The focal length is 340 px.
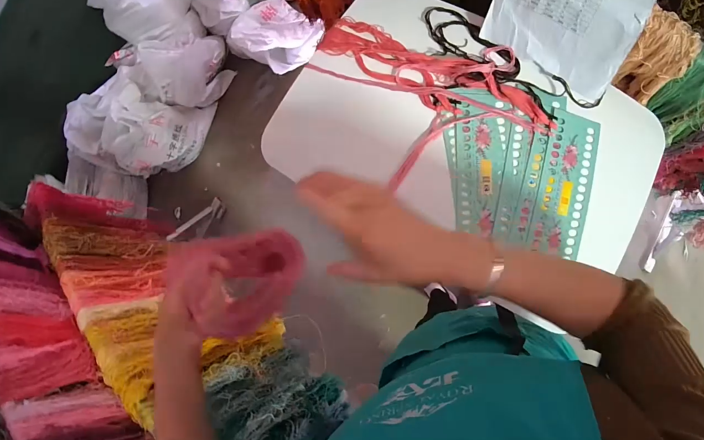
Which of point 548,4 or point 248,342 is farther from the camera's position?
point 248,342

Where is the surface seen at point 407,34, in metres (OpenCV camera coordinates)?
(0.077, -0.299, 0.487)

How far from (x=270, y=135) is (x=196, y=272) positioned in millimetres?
263

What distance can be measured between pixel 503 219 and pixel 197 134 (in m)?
1.712

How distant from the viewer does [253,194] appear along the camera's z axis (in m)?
1.624

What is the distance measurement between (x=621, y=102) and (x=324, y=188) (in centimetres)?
45.8

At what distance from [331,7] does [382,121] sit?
0.529 metres

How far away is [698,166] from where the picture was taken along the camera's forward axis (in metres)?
0.393

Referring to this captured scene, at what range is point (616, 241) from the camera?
1.229 ft

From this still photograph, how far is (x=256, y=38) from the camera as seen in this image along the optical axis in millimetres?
1526

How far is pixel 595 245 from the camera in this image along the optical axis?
1.274ft

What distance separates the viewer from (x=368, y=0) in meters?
0.517

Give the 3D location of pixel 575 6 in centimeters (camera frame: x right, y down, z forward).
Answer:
(27.9, -28.5, 31.0)

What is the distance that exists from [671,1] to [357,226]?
0.596 meters

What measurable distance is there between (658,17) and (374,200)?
17.52 inches

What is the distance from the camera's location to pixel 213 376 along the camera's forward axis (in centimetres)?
66.9

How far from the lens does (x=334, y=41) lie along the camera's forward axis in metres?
0.520

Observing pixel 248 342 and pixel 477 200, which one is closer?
pixel 477 200

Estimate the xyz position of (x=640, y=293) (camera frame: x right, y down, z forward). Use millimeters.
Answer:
(267, 78, 233)

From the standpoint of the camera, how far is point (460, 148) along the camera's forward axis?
1.472 feet
